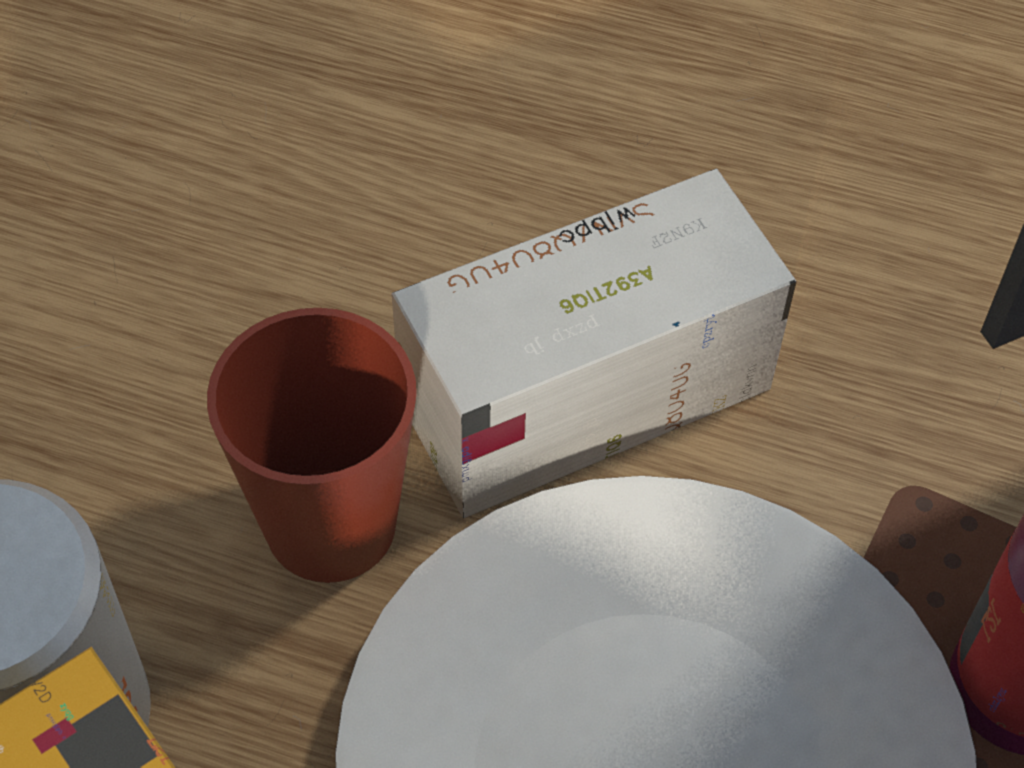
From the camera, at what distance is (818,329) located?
0.749 metres

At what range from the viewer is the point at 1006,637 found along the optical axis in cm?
60.2

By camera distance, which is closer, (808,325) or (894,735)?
(894,735)

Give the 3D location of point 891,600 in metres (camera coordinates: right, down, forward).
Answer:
(0.136, 0.077, 0.655)

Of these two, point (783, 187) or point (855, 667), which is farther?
point (783, 187)

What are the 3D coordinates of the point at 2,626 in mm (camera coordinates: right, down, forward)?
(-153, 73, 551)

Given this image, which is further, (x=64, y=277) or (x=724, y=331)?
(x=64, y=277)

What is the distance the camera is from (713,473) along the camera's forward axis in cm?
71.1

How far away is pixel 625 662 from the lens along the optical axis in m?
0.663

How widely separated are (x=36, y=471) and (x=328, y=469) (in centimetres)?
11.3

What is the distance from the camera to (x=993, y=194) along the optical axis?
2.586 ft

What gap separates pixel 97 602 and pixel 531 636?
17.1 centimetres

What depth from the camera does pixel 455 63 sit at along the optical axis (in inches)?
32.49

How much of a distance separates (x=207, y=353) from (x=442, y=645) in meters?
0.167

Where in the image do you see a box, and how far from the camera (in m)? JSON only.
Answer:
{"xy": [592, 339], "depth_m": 0.654}

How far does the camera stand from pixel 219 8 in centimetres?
84.2

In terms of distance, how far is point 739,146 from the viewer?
80.1 centimetres

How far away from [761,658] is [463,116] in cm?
28.4
